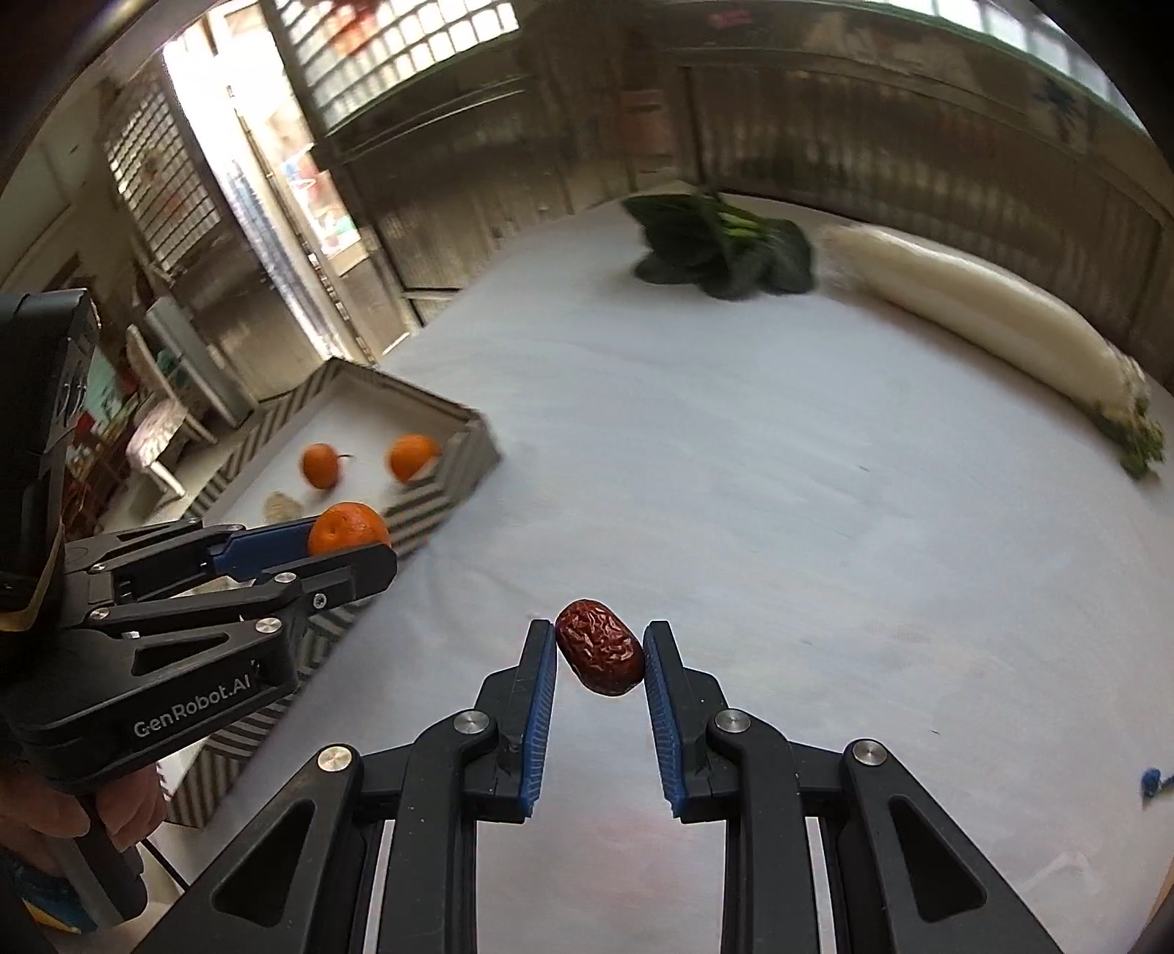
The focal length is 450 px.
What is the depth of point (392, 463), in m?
0.250
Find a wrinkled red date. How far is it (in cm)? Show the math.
Position in the image: (596, 643)
Edge pixels: (569, 605), (629, 689)
Span in pixels = √((629 − 569)² + (689 − 605)²) = 103 px
Actual span ≈ 2.7 cm
Depth = focal length × actual span ÷ span in pixels = 450 × 2.7 ÷ 103 = 11.8 cm
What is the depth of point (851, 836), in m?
0.051
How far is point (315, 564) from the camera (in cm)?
12.3
